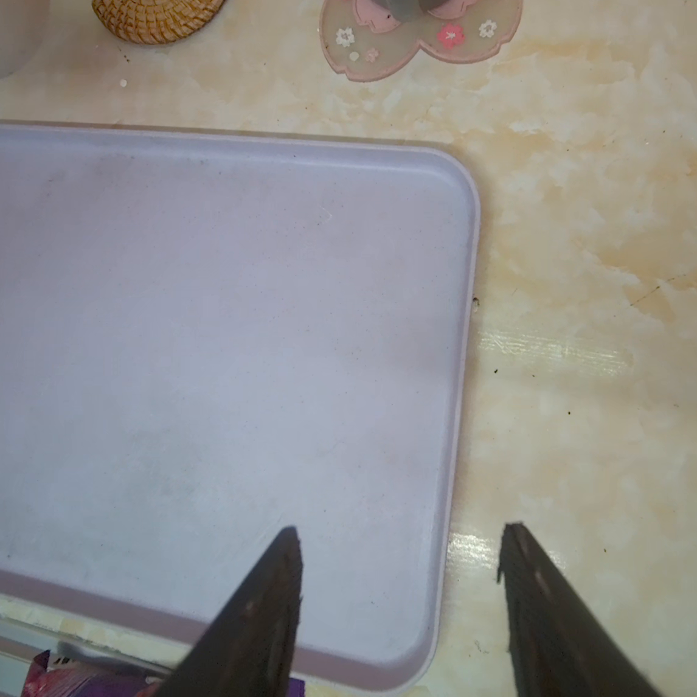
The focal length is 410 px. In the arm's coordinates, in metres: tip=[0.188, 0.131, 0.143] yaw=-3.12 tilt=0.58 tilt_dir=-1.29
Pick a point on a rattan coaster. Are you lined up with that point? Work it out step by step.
Rattan coaster: pixel (161, 0)
Spot straight below the gripper: (437, 438)
Offset right in the picture ≈ -0.174 m
Offset up in the picture ≈ 0.259 m
Picture right, in the arm's axes = (cos(yaw), sin(yaw)) = (cos(-3.12), sin(-3.12)) = (-1.000, -0.022)
Picture up, in the arm's axes = (-sin(yaw), cos(yaw)) = (0.022, -1.000)
Move = offset right * picture right + offset up * picture up = -0.174 * (-1.000, -0.022) + 0.259 * (0.022, -1.000) = (0.180, -0.255) m
Target = tip + move = (0.188, 0.131) + (0.180, -0.255) = (0.368, -0.124) m
Length of the move = sqrt(0.180^2 + (-0.255)^2) = 0.312 m
Lined up (within 0.02 m)? 0.312 >= 0.02, so no
